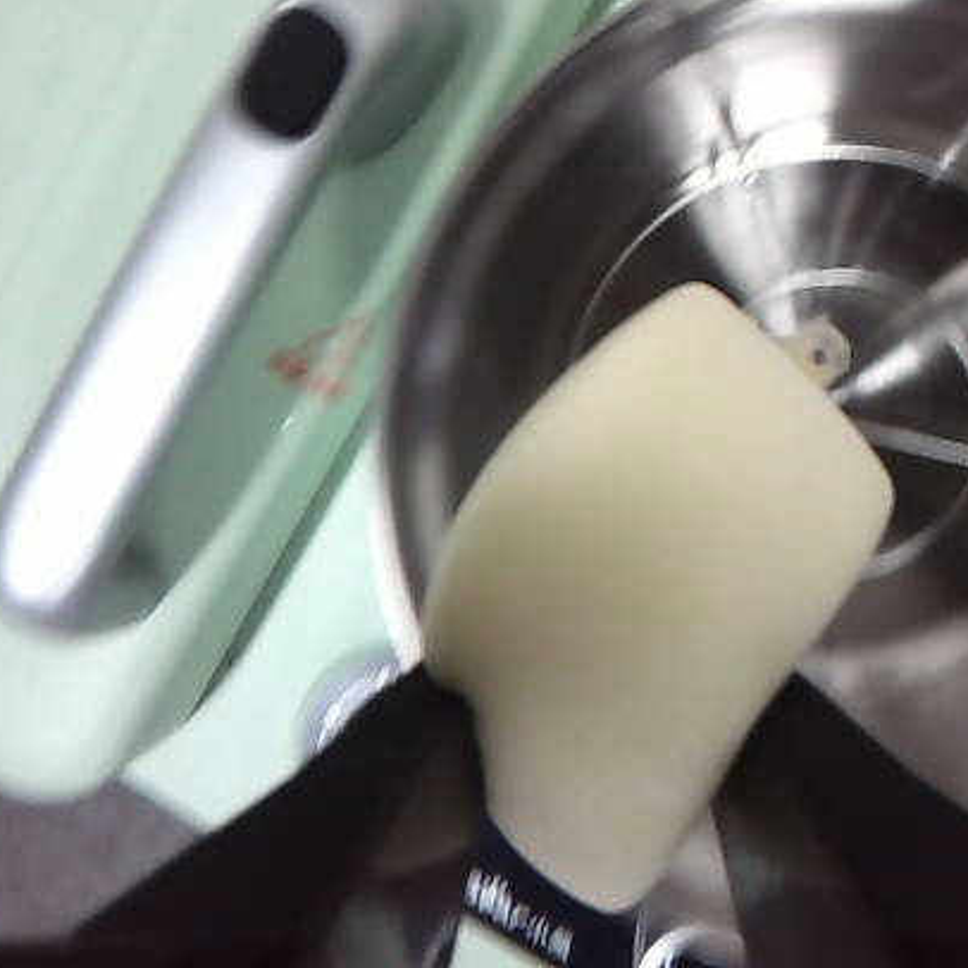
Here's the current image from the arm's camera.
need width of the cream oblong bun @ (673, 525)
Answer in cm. ~3.5 centimeters
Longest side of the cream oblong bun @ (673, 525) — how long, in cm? ~5.3 centimeters
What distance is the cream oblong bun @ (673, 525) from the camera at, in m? ~0.101 meters
